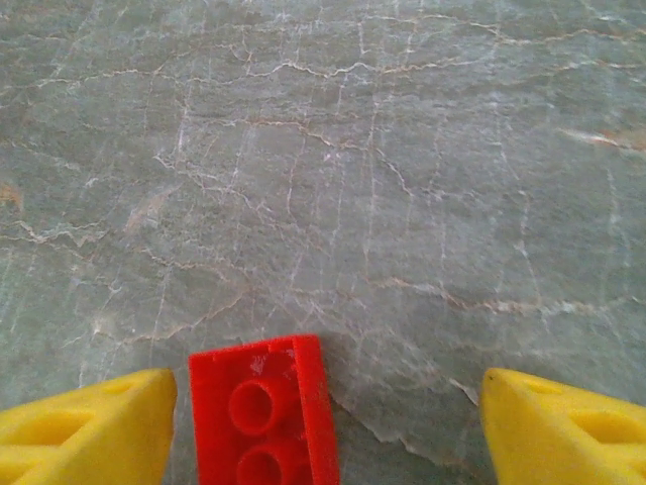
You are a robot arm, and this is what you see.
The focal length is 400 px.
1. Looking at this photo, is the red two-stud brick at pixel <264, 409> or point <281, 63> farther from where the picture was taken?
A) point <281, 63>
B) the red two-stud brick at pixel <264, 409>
A
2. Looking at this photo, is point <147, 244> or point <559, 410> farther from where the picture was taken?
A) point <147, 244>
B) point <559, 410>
A
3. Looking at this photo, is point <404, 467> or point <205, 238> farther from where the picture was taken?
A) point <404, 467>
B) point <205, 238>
B
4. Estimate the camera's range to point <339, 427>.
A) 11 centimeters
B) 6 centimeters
A
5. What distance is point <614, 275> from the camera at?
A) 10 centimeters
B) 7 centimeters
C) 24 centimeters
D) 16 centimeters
A
